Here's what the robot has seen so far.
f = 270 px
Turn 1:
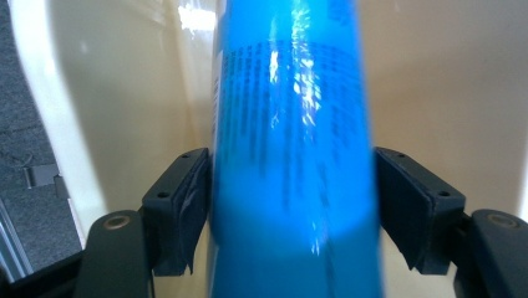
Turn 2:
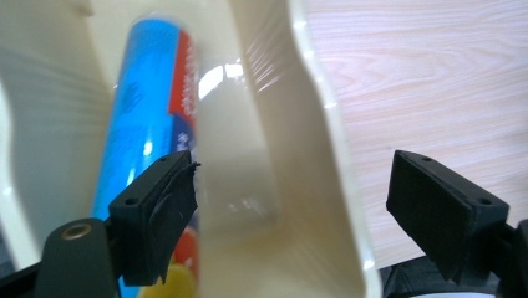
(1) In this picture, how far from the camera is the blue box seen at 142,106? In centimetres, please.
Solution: ~15.7 cm
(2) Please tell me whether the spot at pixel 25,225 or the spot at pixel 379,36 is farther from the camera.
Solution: the spot at pixel 379,36
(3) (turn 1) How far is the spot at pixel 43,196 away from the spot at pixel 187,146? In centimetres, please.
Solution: ~95.0 cm
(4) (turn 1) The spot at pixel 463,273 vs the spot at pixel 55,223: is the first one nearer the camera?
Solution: yes
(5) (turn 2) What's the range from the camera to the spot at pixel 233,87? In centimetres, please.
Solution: ~28.5 cm
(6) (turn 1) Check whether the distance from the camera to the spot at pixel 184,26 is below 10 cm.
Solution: no
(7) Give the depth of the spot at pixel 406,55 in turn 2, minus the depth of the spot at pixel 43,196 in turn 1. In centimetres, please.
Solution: -54.0 cm
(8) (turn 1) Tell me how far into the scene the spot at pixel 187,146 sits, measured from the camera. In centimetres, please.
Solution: ~19.8 cm
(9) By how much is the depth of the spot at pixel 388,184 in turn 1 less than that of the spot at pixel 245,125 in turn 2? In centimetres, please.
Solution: 20.3 cm
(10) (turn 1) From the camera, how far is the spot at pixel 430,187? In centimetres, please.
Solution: ~7.2 cm
